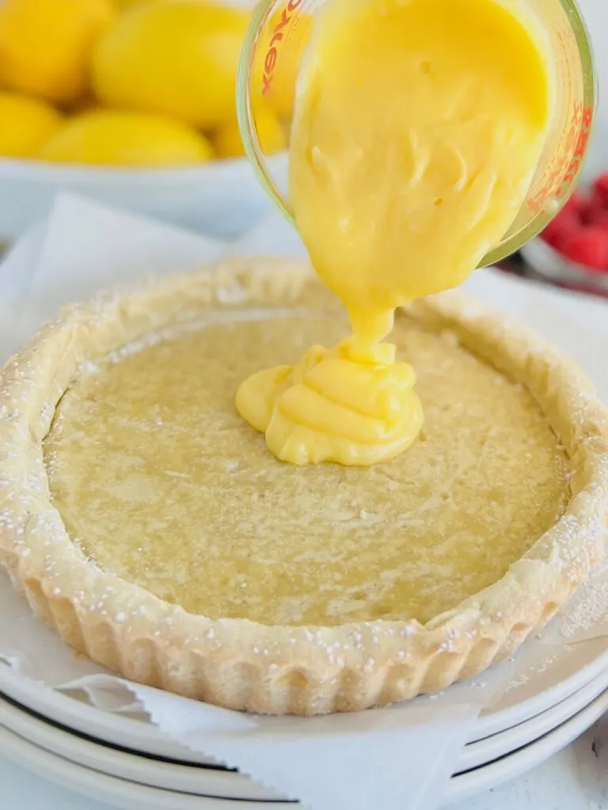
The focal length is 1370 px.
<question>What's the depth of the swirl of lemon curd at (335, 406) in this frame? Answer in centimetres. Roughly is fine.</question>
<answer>53 centimetres.</answer>
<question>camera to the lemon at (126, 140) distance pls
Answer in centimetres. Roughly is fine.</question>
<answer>68 centimetres.</answer>
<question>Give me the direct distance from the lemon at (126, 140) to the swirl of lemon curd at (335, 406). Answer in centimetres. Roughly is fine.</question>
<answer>23 centimetres.</answer>
